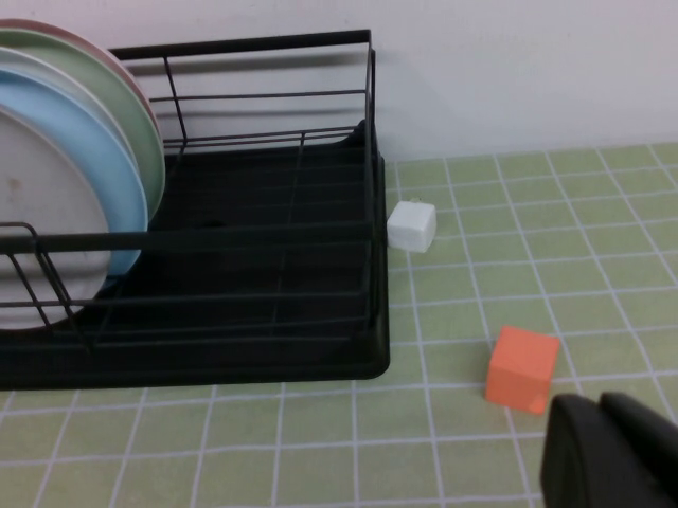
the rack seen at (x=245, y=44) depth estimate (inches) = 23.7
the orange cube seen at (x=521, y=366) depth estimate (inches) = 15.6
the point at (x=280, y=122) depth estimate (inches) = 26.4
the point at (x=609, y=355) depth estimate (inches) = 17.3
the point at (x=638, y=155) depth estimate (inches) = 24.4
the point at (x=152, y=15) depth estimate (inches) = 24.0
